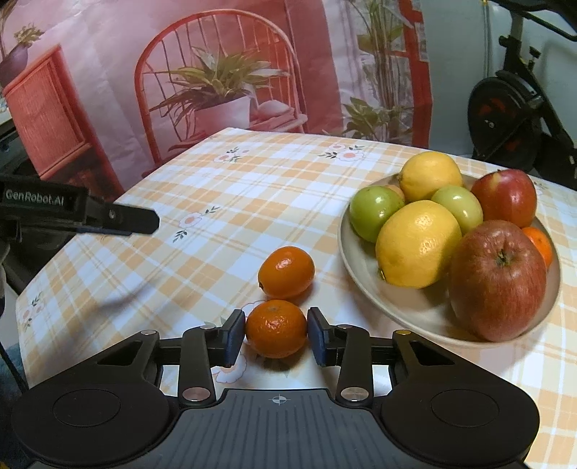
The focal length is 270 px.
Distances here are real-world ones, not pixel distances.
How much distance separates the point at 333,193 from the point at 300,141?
0.183 meters

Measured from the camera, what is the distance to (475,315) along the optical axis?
0.105 meters

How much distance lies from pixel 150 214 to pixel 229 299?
0.292ft

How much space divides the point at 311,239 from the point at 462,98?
1426mm

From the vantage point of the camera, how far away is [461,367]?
0.059 meters

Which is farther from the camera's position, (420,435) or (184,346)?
(184,346)

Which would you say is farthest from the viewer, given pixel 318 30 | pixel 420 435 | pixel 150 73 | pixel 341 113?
pixel 341 113

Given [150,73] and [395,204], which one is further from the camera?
[150,73]

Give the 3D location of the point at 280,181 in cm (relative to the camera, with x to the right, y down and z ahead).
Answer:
(0.4, -8.9, 33.0)

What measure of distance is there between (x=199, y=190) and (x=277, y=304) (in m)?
0.277

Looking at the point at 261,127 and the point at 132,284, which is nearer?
the point at 132,284

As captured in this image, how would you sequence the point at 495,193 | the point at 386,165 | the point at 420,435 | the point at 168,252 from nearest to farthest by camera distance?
the point at 420,435 → the point at 495,193 → the point at 168,252 → the point at 386,165

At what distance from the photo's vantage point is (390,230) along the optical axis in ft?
0.519

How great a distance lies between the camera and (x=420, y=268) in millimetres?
142

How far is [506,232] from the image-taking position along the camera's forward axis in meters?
0.099

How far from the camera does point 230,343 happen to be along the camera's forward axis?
0.320 feet

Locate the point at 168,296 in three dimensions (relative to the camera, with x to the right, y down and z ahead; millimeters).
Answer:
(-96, 39, 225)

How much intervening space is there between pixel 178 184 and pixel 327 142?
0.807 ft

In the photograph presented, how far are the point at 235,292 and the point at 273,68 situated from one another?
1.975 ft

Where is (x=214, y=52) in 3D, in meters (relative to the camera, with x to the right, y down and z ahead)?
(-0.144, -0.465, 0.489)

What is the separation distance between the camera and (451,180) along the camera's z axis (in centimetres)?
18.8

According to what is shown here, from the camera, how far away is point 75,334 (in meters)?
0.212

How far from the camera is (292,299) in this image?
7.68 inches
